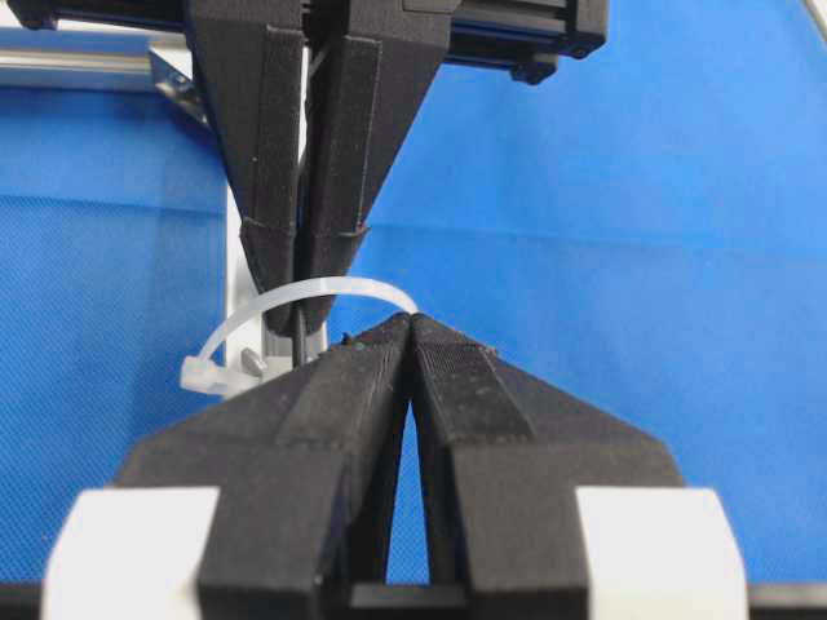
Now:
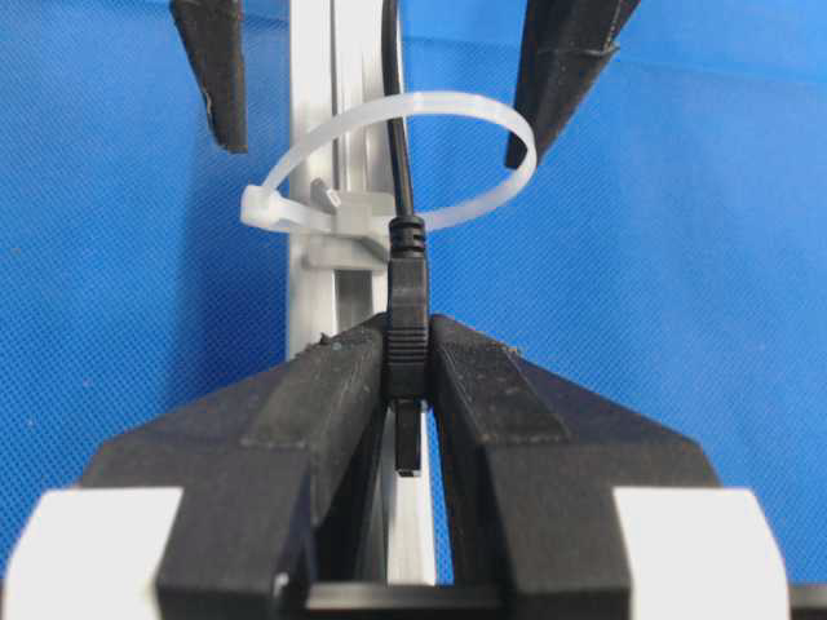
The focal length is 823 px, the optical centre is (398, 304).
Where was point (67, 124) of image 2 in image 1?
[35, 309]
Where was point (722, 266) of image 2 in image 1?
[606, 402]
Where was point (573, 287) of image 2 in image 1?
hidden
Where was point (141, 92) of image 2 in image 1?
[99, 279]
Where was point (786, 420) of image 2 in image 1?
hidden
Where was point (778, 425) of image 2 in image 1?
hidden
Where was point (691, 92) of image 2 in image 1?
[574, 255]
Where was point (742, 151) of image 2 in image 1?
[619, 303]
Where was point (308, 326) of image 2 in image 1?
hidden
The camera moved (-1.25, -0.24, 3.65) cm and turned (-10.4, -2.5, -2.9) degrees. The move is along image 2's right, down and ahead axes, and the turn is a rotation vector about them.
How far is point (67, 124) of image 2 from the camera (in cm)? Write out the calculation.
Same point in image 1: (35, 309)
Lens distortion: small
Without the rotation = (35, 309) rotated by (10.4, 2.5, 2.9) degrees = (75, 142)
Shift in y = 142 − 124 = 18 px
Pixels from centre = 142 − 304 = -162 px
Depth = (focal length × move down − pixels from centre × move ahead) / shift = (823 × (-0.24) − (-162) × 3.65) / 18 = (-197.52 − (-591.3)) / 18 = 393.78 / 18 = 21.9 cm
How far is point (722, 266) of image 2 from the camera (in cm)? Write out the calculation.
Same point in image 1: (606, 402)
Lens distortion: small
Without the rotation = (606, 402) rotated by (10.4, 2.5, 2.9) degrees = (642, 264)
Shift in x = 642 − 722 = -80 px
Pixels from centre = 642 − 398 = 244 px
Depth = (focal length × move right − pixels from centre × move ahead) / shift = (823 × (-1.25) − 244 × 3.65) / (-80) = (-1028.75 − 890.6) / (-80) = -1919.35 / (-80) = 24.0 cm
